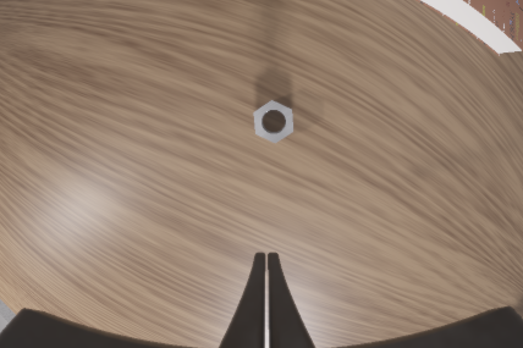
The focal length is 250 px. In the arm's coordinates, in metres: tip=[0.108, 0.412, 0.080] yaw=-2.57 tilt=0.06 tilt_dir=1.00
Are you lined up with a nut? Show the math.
Nut: at (268, 134)
Where the gripper would land: (270, 211)
Gap right in the image: about -0.002 m
Gap up in the image: about 0.047 m
Image right, in the arm's axes = (cos(yaw), sin(yaw)) = (cos(-2.57), sin(-2.57)) = (-0.841, -0.541)
Image up, in the arm's axes = (-sin(yaw), cos(yaw)) = (0.541, -0.841)
Move = gap right * image right + gap up * image up = -0.002 * (-0.841, -0.541) + 0.047 * (0.541, -0.841) = (0.027, -0.038) m
Goal = tip + move = (0.108, 0.412) + (0.027, -0.038) = (0.135, 0.374) m
Length of the move = sqrt(0.027^2 + (-0.038)^2) = 0.047 m
Lined up (within 0.02 m)? 0.047 >= 0.02, so no
